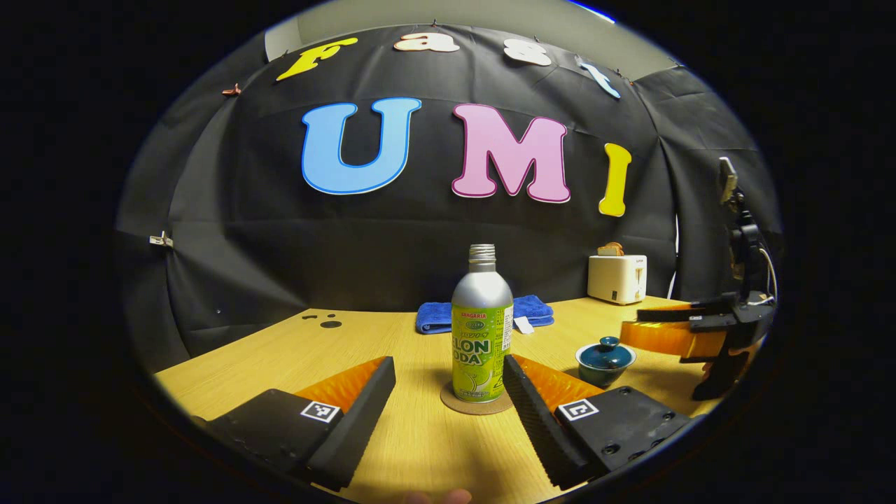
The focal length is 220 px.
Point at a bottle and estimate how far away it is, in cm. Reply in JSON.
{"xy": [484, 298], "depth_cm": 18.9}
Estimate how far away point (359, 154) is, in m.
0.44
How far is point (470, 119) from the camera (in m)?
0.46
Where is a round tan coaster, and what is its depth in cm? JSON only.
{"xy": [502, 403], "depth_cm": 18.6}
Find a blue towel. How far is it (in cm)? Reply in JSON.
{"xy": [434, 313], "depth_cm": 46.8}
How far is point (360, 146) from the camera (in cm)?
43.7
